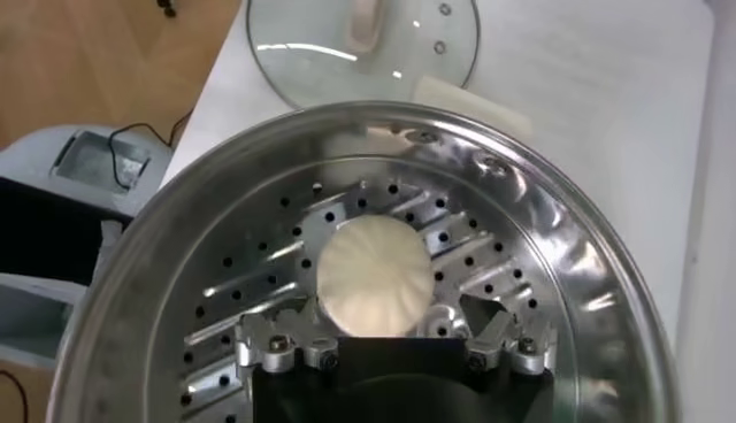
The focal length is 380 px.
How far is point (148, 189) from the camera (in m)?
0.92
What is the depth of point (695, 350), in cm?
40.3
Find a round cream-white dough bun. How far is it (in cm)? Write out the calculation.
Position in the image: (374, 266)
Opposite edges: (316, 275), (431, 275)
Span in the image = 431 - 316 = 115 px
Physical span ≈ 7.0 cm
Depth = focal length · physical span / span in the image = 380 · 7.0 / 115 = 23.1 cm
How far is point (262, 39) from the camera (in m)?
0.45
